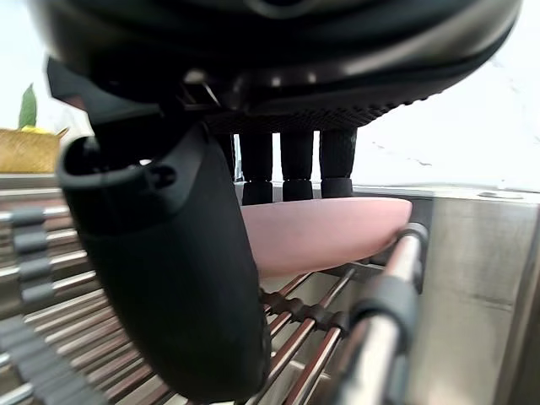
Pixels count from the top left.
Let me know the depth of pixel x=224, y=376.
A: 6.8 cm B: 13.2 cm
A
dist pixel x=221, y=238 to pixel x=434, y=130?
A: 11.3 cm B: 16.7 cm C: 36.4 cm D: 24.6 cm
C
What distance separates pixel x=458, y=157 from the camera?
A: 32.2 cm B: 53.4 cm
A
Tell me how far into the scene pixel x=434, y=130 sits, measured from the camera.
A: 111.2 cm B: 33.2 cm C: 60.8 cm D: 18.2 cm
B
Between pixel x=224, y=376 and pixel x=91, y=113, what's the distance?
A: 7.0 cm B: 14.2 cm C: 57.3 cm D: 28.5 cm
A
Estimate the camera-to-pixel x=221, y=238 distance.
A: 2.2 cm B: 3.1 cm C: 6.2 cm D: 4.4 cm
C
